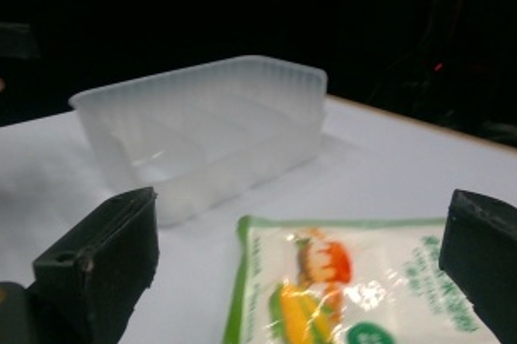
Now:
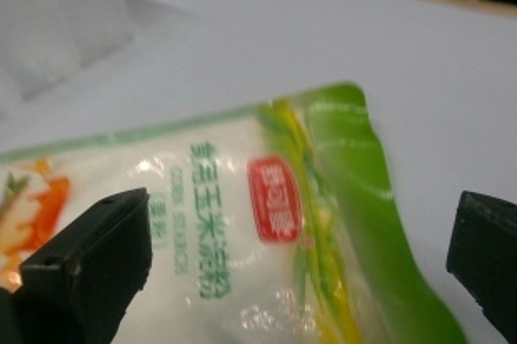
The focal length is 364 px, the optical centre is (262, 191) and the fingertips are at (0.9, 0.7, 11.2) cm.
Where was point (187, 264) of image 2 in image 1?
[441, 308]
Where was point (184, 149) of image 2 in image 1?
[416, 238]
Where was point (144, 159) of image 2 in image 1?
[392, 240]
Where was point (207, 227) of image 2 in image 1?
[449, 289]
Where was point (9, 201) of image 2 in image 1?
[304, 250]
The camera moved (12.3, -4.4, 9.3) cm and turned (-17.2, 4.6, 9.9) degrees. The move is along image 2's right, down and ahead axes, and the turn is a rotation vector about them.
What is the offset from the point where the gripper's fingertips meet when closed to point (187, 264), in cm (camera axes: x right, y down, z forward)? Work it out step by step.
Match in image 1: (441, 308)
Lens distortion: small
Without the rotation = (441, 308) rotated by (17.2, -4.6, -9.9) degrees = (407, 166)
Shift in x = 407 - 187 = 220 px
Pixels from centre = 407 - 262 = 145 px
Depth = (focal length * move right - pixels from centre * move ahead) / shift = (364 * 12.3 - 145 * 9.3) / 220 = (4477.2 - 1348.5) / 220 = 3128.7 / 220 = 14.2 cm
Right of the camera = (x - centre x) * depth / focal length = (187 - 262) * 14.2 / 364 = -2.9 cm
Down from the camera = (y - centre y) * depth / focal length = (264 - 191) * 14.2 / 364 = 2.8 cm
Offset = (right, down, depth) - fingertips = (-2.9, 2.8, 14.2) - (0.9, 0.7, 11.2) = (-3.8, 2.1, 3.0) cm
If I closed now, would that point be between the fingertips? no
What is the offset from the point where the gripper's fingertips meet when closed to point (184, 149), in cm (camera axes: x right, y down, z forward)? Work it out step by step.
Match in image 1: (416, 238)
Lens distortion: small
Without the rotation = (416, 238) rotated by (17.2, -4.6, -9.9) degrees = (381, 104)
Shift in x = 381 - 184 = 197 px
Pixels from centre = 381 - 262 = 119 px
Depth = (focal length * move right - pixels from centre * move ahead) / shift = (364 * 12.3 - 119 * 9.3) / 197 = (4477.2 - 1106.7) / 197 = 3370.5 / 197 = 17.1 cm
Right of the camera = (x - centre x) * depth / focal length = (184 - 262) * 17.1 / 364 = -3.7 cm
Down from the camera = (y - centre y) * depth / focal length = (149 - 191) * 17.1 / 364 = -2.0 cm
Offset = (right, down, depth) - fingertips = (-3.7, -2.0, 17.1) - (0.9, 0.7, 11.2) = (-4.6, -2.7, 5.9) cm
If I closed now, would that point be between the fingertips? no
